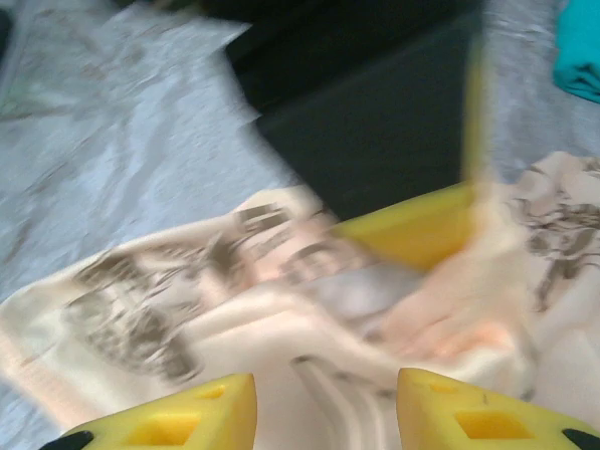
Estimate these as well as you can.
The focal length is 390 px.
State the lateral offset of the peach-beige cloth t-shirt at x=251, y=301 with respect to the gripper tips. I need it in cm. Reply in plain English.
Laterally, the peach-beige cloth t-shirt at x=251, y=301 lies away from the gripper tips by 2.4 centimetres to the left.
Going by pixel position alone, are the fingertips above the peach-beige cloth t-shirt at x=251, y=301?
No.
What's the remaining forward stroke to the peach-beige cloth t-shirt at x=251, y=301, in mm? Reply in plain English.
For the fingertips to be even with the peach-beige cloth t-shirt at x=251, y=301, the arm must advance 38 millimetres.
